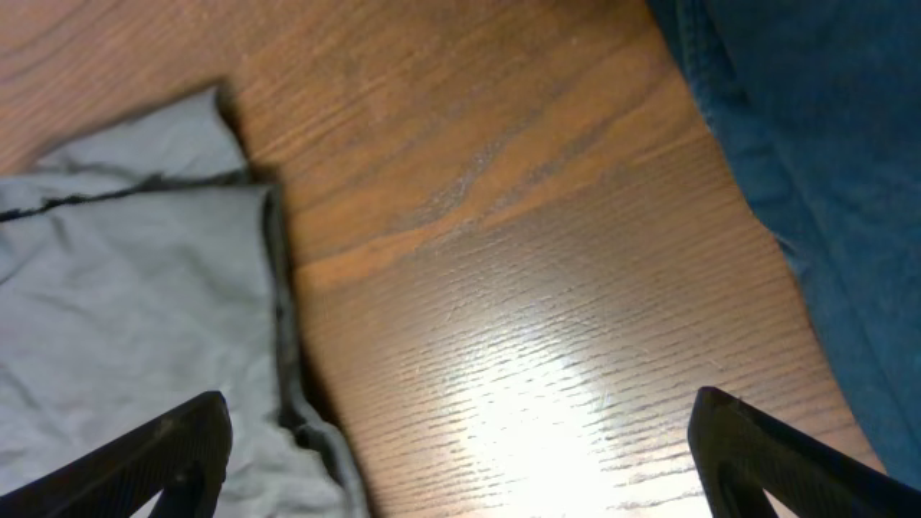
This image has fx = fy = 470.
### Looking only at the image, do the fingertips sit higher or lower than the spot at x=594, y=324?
lower

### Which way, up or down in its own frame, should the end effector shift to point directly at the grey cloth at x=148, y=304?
down

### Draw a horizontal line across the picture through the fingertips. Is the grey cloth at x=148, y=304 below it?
nope

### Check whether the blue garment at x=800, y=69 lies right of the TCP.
yep

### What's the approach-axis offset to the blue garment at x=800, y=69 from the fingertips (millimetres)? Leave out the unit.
112

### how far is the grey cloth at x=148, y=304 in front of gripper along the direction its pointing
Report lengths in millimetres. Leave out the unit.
183

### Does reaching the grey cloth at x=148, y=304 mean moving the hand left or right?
left

